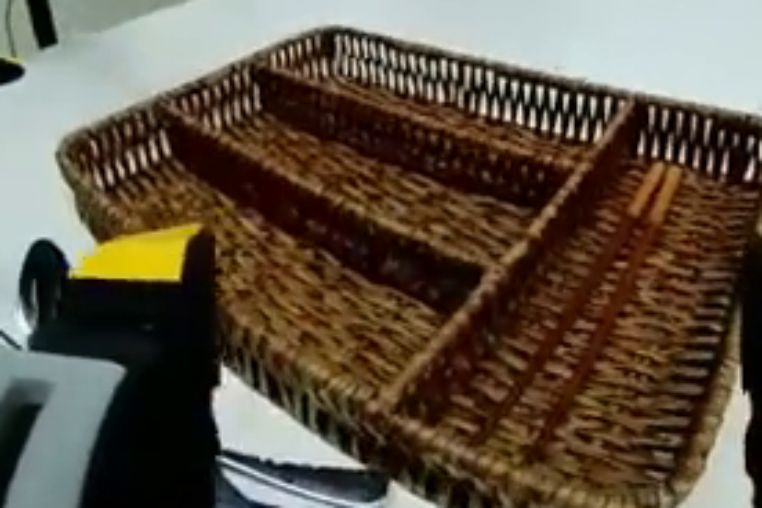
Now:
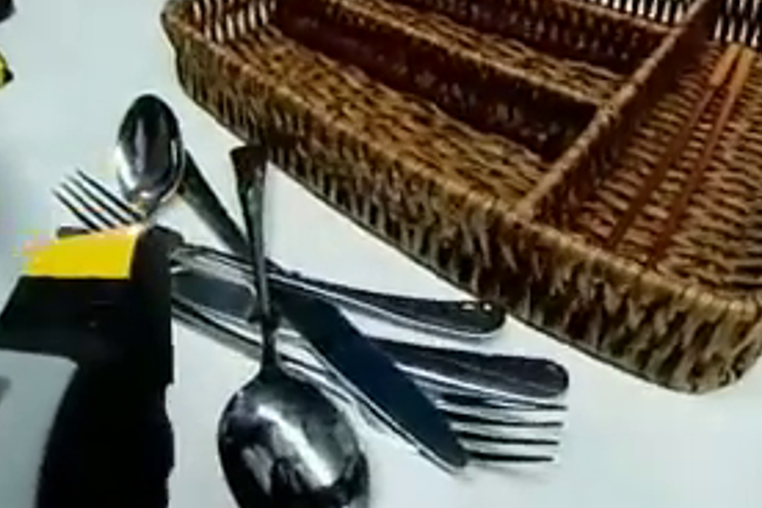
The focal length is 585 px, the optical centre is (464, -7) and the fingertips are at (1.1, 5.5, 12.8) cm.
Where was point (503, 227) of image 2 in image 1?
[367, 414]
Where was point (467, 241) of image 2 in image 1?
[339, 417]
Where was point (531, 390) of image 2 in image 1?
out of view
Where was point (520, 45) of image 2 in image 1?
[424, 179]
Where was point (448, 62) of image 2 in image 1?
[335, 213]
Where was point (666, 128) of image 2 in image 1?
[576, 271]
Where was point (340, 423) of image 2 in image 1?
out of view
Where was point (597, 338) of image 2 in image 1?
out of view
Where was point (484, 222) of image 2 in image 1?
[347, 406]
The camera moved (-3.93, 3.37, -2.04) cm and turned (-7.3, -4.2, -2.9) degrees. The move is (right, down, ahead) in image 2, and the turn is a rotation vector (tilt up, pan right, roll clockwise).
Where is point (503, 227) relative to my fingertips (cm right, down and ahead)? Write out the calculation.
In image 1: (367, 414)
Lens distortion: too large to triangulate
Depth by eye ≈ 18.7 cm
Right of the camera ≈ 1.3 cm
Down from the camera ≈ 8.0 cm
Offset = (right, down, depth) - fingertips = (1.3, 8.0, 18.7) - (1.1, 5.5, 12.8) = (0.2, 2.5, 5.9) cm
Between the fingers? no
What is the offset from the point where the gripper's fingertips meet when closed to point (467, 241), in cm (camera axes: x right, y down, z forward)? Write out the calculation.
In image 1: (339, 417)
Lens distortion: too large to triangulate
Depth by eye ≈ 20.1 cm
Right of the camera ≈ 0.1 cm
Down from the camera ≈ 9.1 cm
Offset = (right, down, depth) - fingertips = (0.1, 9.1, 20.1) - (1.1, 5.5, 12.8) = (-1.0, 3.6, 7.3) cm
Between the fingers? no
